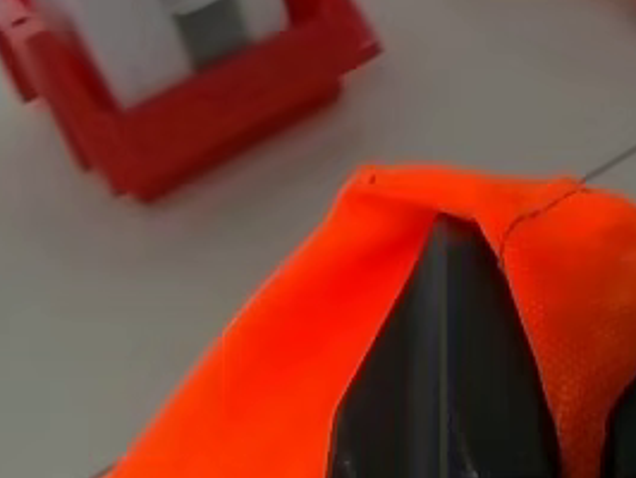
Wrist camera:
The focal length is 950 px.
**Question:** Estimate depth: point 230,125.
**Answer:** 38.4cm

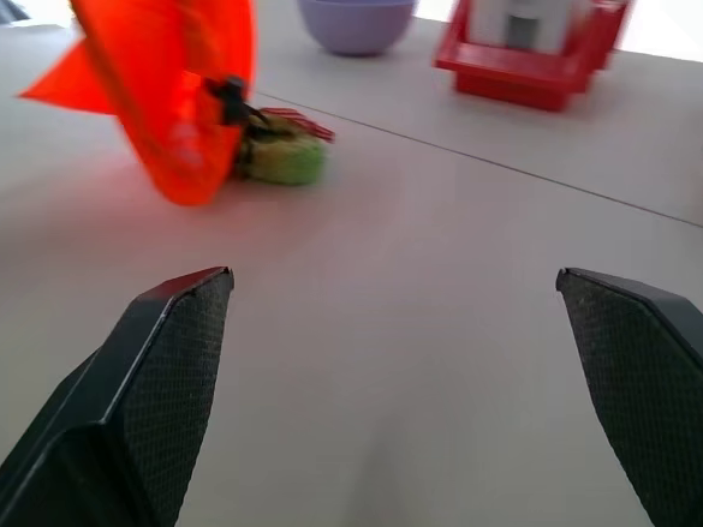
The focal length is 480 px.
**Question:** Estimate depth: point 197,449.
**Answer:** 7.8cm

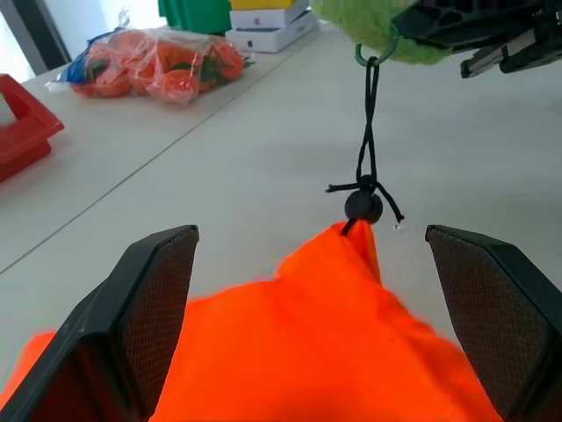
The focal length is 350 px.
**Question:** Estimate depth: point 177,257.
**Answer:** 8.6cm

